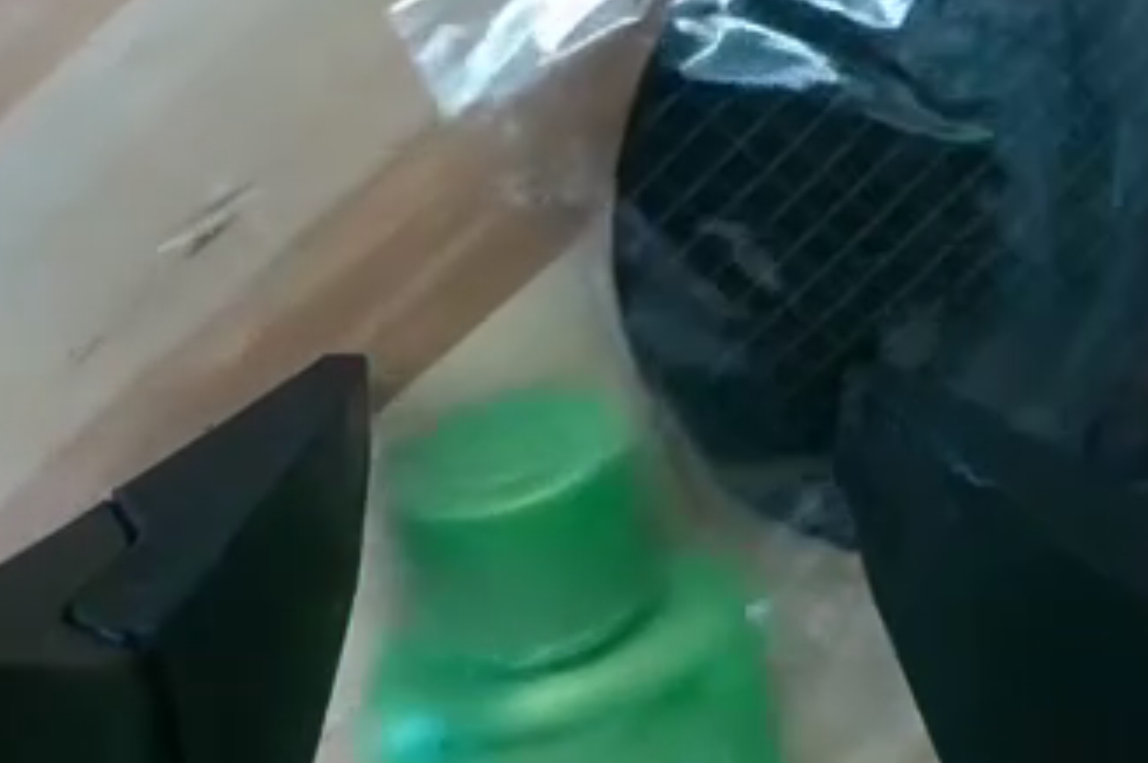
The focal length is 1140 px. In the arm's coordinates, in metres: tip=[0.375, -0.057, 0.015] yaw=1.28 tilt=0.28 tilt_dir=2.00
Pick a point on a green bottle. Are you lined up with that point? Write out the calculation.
Green bottle: pixel (579, 638)
Going straight down, the gripper lands at: (606, 429)
Gap right in the picture ≈ -0.006 m
Gap up in the picture ≈ -0.015 m
Picture right, in the arm's axes = (cos(yaw), sin(yaw)) = (cos(1.28), sin(1.28)) = (0.287, 0.958)
Picture up, in the arm's axes = (-sin(yaw), cos(yaw)) = (-0.958, 0.287)
Move = gap right · picture right + gap up · picture up = -0.006 · (0.287, 0.958) + (-0.015) · (-0.958, 0.287) = (0.013, -0.010) m
New position = tip + move = (0.375, -0.057) + (0.013, -0.010) = (0.388, -0.067) m
Length of the move = √(0.013² + (-0.010)²) = 0.016 m
Lined up (within 0.02 m)? 0.016 < 0.02, so yes
